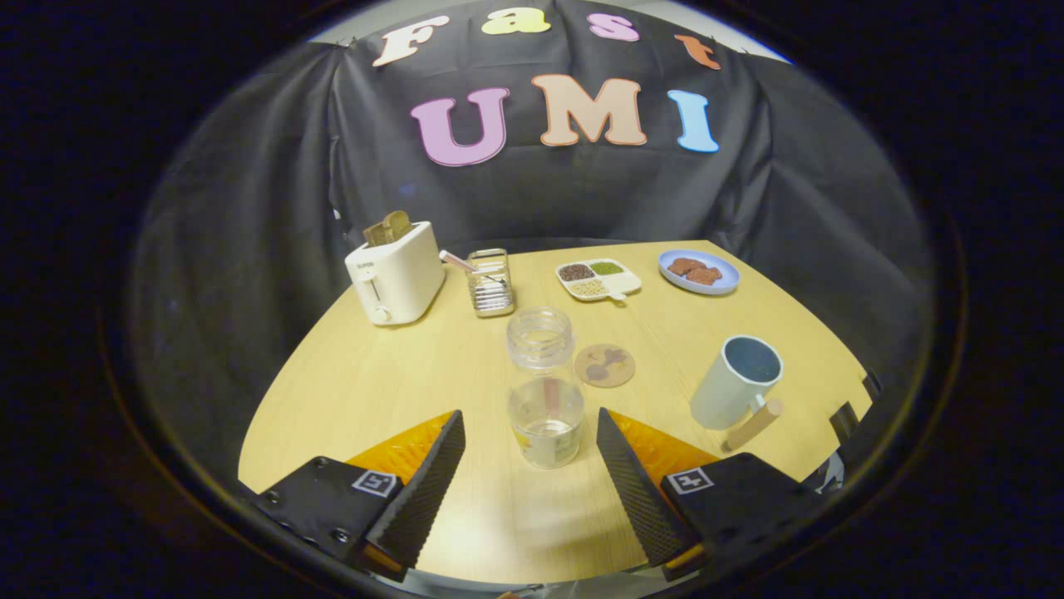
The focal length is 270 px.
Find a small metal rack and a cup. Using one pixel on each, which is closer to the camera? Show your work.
Small metal rack: pixel (490, 283), depth: about 44.4 cm
Cup: pixel (736, 383), depth: about 19.9 cm
Comparison: 19.9 < 44.4
Answer: cup
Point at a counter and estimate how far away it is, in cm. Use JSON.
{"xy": [399, 375], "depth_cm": 34.6}
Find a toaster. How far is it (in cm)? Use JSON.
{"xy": [396, 272], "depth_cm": 38.6}
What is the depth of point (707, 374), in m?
0.249
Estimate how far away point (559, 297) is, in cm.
49.5
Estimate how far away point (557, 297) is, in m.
0.495
